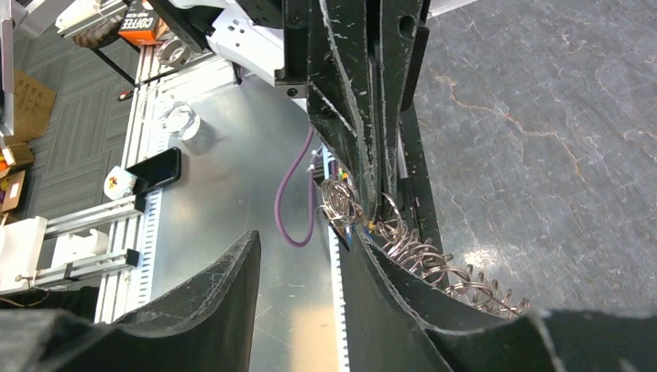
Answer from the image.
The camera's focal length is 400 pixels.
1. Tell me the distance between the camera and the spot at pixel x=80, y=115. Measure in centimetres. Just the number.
242.2
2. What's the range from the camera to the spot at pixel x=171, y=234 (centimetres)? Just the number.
70.6
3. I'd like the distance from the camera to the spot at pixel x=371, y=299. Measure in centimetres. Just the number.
9.6
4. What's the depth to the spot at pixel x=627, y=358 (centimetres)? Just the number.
3.2
